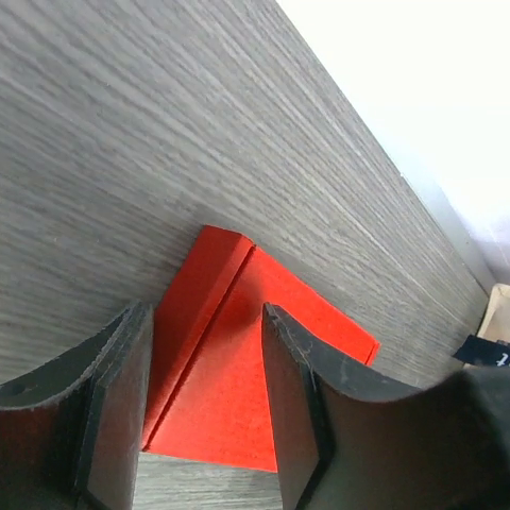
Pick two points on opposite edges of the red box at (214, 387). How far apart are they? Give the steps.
Actual size ~ 8.0 cm
Edges: (162, 454), (299, 280)
Size in the image = sqrt((299 - 162)**2 + (454 - 280)**2) = 221 px
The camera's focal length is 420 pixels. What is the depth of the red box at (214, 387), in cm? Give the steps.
Depth = focal length * actual size / size in the image = 420 * 8.0 / 221 = 15.2 cm
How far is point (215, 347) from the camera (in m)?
0.145
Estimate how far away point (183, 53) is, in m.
0.140
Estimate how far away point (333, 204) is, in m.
0.213
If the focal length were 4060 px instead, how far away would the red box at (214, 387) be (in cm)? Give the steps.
Depth = focal length * actual size / size in the image = 4060 * 8.0 / 221 = 147.0 cm
